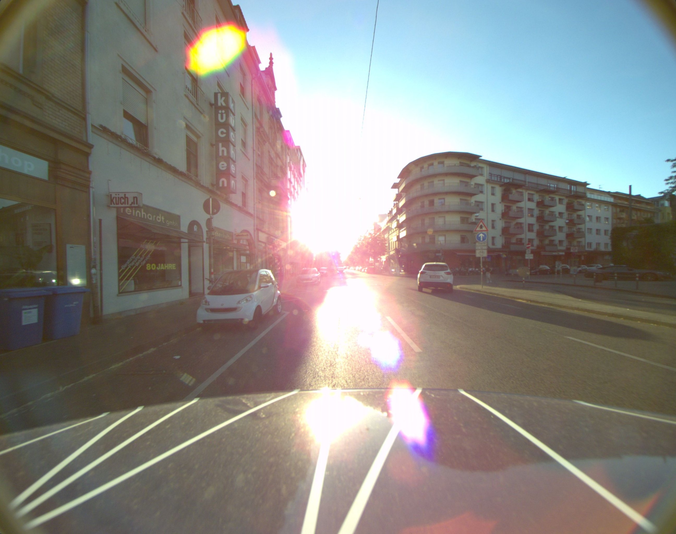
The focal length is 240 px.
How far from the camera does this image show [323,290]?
630 inches

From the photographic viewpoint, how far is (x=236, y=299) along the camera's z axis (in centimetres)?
591

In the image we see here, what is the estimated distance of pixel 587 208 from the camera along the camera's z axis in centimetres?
5170

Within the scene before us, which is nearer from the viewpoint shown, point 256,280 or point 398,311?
point 256,280

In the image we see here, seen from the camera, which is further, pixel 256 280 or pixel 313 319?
pixel 313 319

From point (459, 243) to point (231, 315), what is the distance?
35626mm

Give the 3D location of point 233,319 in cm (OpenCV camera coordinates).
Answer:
(-255, 119, 571)

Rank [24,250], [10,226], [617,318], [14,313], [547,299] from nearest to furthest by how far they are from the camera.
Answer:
[14,313] < [24,250] < [10,226] < [617,318] < [547,299]

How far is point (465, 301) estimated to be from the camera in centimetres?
1069

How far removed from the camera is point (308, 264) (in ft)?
147

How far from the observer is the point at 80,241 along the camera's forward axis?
584cm

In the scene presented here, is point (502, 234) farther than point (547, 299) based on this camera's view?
Yes

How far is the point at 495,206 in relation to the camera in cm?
4008

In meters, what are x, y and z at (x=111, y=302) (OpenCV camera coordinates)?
(-6.38, 0.93, 6.64)

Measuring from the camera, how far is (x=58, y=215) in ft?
17.7

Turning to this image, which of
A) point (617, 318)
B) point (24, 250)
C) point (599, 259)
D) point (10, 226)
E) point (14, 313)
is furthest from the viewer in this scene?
point (599, 259)

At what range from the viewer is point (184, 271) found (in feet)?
31.9

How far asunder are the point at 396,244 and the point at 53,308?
54.3m

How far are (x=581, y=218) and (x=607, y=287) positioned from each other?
1970 inches

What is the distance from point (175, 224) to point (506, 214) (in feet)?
153

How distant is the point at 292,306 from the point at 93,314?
599 cm

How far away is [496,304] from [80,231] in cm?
1374

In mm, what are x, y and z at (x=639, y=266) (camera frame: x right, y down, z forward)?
(27796, -305, 21976)
